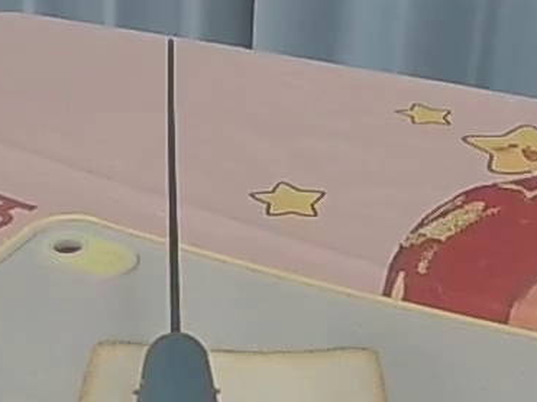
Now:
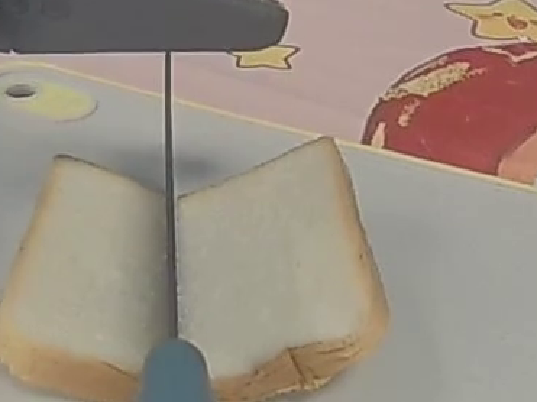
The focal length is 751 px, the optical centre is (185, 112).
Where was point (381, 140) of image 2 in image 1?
[401, 292]
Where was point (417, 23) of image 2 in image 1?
[435, 160]
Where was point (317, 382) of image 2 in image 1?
out of view
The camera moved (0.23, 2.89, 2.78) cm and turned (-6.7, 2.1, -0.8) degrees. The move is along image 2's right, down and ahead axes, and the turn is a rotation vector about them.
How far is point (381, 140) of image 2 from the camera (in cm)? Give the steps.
Same point in image 1: (401, 292)
Lens distortion: too large to triangulate
Depth ≈ 28.7 cm
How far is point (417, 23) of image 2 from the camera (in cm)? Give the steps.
Same point in image 1: (435, 160)
Lens distortion: too large to triangulate
Depth ≈ 40.3 cm
